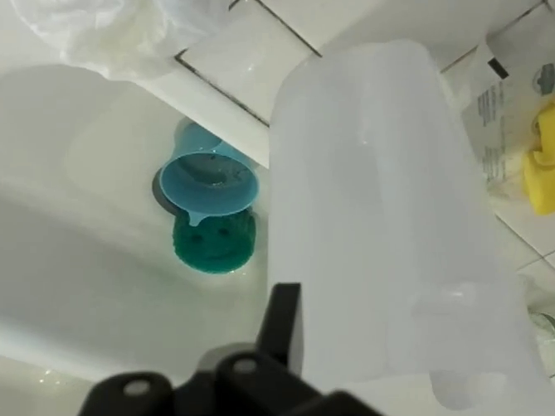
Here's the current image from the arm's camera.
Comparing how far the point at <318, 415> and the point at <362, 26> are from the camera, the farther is the point at <362, 26>.
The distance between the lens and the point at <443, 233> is 0.231 m.
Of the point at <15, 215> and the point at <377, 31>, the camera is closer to the point at <377, 31>.
